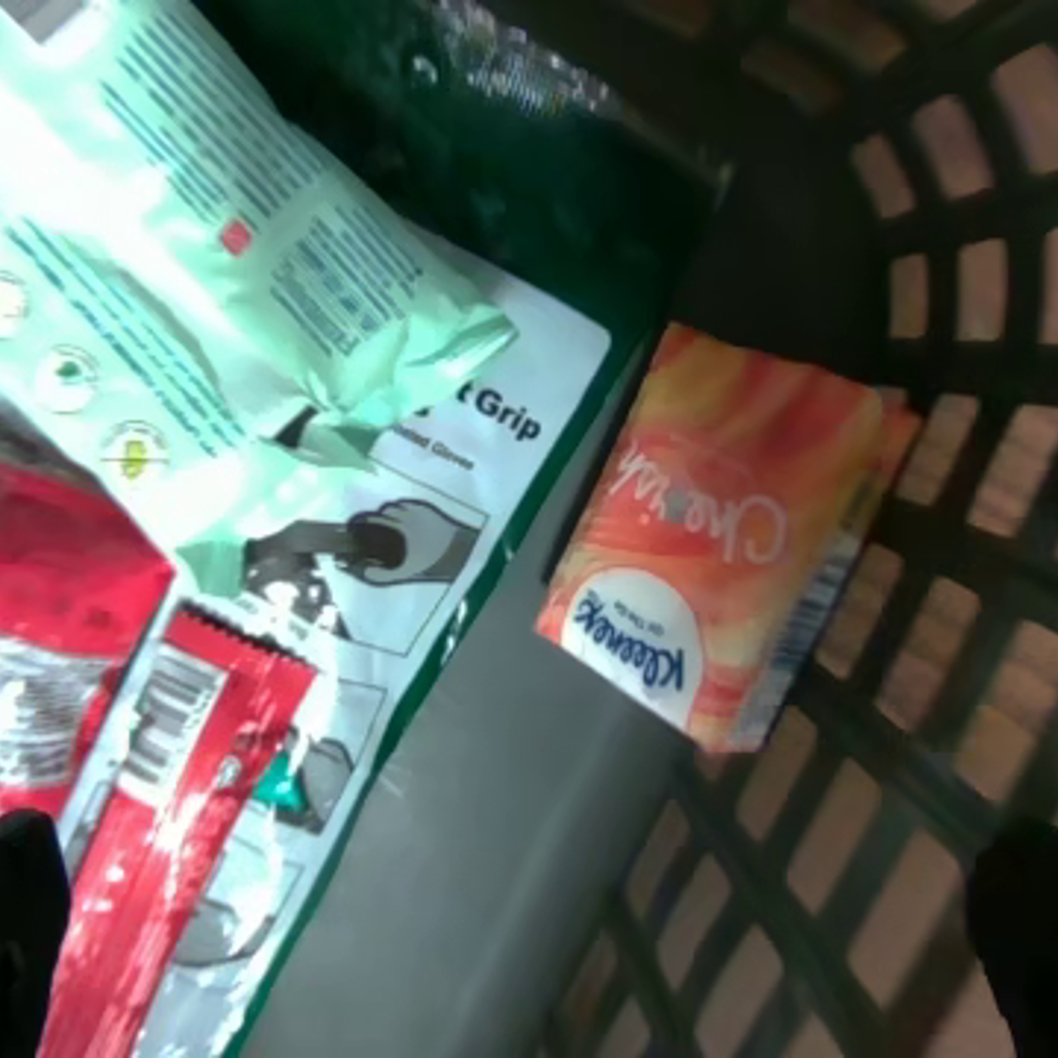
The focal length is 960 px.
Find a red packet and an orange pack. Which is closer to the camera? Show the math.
Red packet: pixel (221, 695), depth ≈ 20.4 cm
Orange pack: pixel (745, 454), depth ≈ 17.9 cm
Depths: 17.9 < 20.4
Closer to the camera: orange pack
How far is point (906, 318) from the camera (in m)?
0.193
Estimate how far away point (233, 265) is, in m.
0.175
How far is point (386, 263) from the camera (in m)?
0.178
